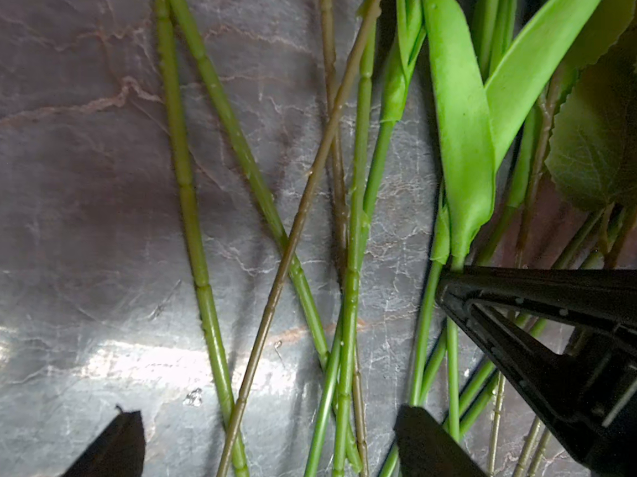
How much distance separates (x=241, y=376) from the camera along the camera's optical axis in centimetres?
15.3

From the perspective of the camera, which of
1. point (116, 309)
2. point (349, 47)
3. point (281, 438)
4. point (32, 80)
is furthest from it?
point (281, 438)

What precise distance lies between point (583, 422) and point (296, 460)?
0.379ft

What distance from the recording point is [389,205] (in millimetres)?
175

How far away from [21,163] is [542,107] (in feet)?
0.725

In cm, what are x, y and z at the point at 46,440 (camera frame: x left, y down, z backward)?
(9.3, 6.4, -11.9)

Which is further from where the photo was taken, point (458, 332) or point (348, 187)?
point (458, 332)

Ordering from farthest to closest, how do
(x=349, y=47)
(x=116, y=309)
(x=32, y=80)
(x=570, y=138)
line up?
1. (x=570, y=138)
2. (x=349, y=47)
3. (x=116, y=309)
4. (x=32, y=80)

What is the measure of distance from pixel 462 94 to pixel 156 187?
0.115 meters

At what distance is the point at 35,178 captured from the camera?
4.04 inches

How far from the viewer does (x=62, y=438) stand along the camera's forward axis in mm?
121

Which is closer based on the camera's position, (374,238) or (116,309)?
(116,309)

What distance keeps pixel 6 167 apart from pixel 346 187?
0.397ft

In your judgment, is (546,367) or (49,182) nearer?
(49,182)

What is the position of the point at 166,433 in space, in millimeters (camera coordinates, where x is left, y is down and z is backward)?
(59, 70, -140)

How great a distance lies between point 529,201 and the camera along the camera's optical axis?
0.678 ft

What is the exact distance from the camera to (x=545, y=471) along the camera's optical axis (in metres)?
0.287

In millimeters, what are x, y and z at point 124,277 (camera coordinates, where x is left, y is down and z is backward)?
(67, 13, -122)

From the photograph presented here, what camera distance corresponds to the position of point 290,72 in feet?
0.452

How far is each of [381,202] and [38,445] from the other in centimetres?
15.6

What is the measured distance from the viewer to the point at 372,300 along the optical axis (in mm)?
181

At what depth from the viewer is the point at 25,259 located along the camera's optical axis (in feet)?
0.346

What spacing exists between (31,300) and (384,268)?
0.140m
